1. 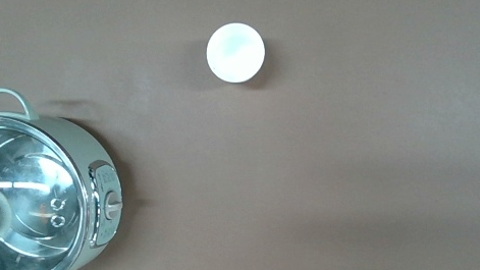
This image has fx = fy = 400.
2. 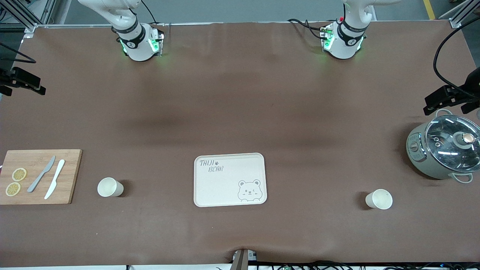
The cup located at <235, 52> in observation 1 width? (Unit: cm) Roughly 7.9 centimetres
